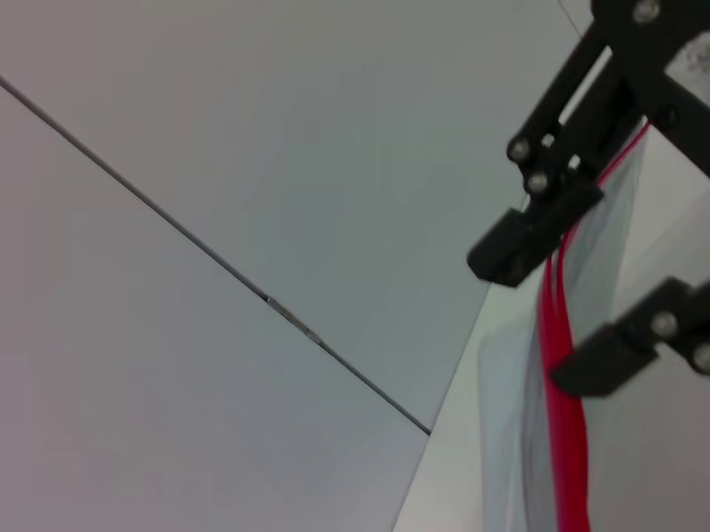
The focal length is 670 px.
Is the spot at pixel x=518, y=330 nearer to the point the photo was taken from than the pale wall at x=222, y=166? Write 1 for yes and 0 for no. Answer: 0
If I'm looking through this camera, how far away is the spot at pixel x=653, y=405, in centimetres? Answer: 38.4 cm.
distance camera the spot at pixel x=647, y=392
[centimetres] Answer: 39.1 cm.
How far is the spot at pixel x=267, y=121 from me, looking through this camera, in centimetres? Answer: 41.4 cm.
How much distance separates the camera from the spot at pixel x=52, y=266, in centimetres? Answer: 32.9 cm.
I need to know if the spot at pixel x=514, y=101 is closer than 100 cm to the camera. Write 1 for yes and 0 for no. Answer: 1
